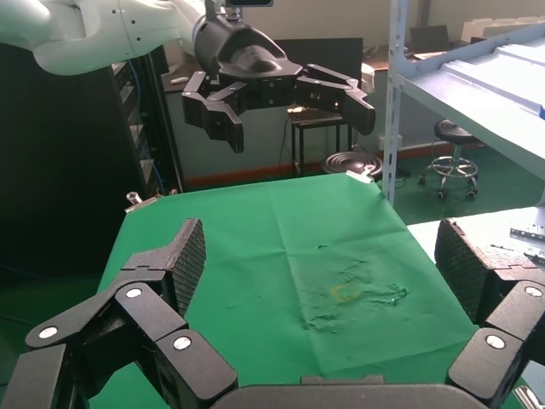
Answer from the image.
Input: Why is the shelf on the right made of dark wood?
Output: It isn't dark wood; it's a light-coloured metal shelf.
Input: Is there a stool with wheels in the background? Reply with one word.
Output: Yes
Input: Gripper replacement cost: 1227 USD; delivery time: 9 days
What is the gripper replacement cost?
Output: 1227 USD
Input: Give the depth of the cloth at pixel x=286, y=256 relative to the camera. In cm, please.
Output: 71
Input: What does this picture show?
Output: A robot gripper's view of a workspace with a green covered table, a second robot arm with a black gripper, and a metal shelf at the right.
